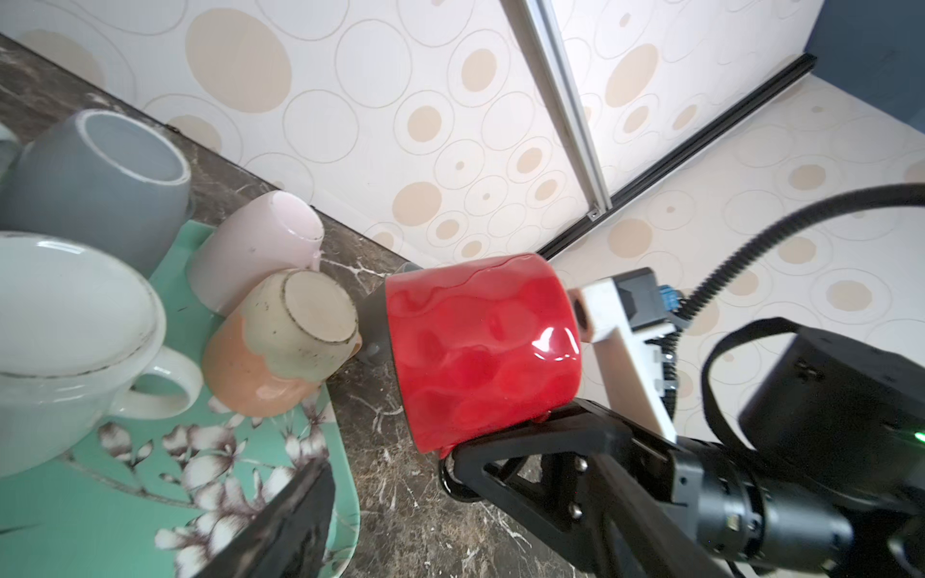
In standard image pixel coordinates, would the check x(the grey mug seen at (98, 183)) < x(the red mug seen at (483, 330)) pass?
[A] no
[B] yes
B

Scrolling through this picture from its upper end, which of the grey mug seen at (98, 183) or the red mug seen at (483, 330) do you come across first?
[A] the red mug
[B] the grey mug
B

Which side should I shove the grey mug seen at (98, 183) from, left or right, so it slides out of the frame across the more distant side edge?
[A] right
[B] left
B

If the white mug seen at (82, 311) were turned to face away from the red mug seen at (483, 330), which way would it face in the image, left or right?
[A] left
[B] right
A

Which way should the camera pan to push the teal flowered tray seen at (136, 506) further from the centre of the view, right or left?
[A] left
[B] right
B

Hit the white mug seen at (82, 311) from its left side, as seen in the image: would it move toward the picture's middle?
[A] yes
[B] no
A

